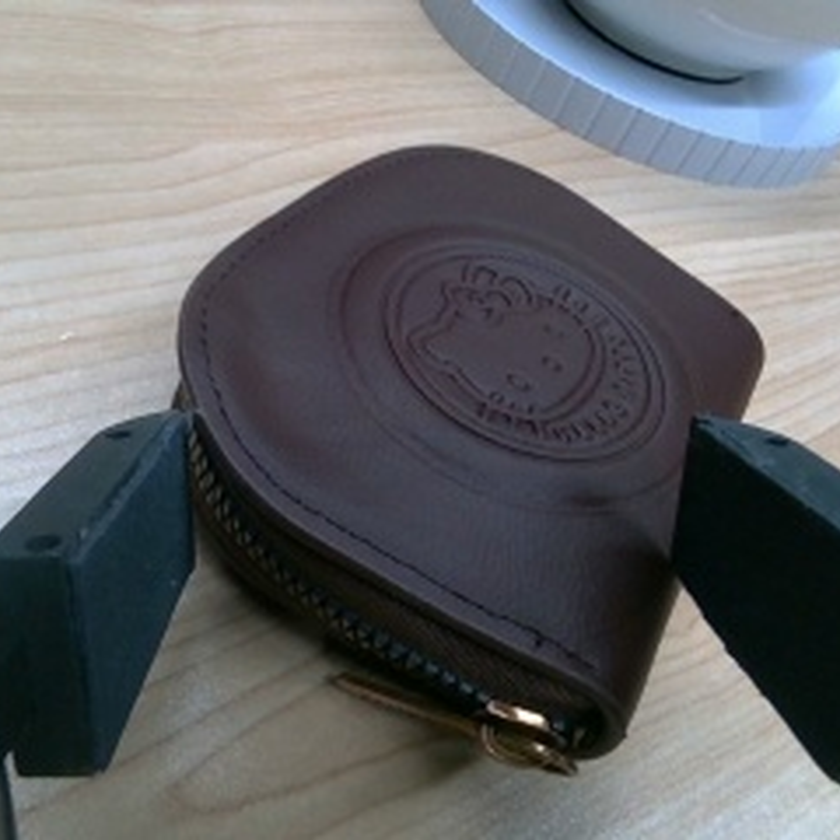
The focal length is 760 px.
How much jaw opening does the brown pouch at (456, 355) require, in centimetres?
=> 7.8 centimetres.
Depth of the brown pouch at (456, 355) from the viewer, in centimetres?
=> 11.9 centimetres.
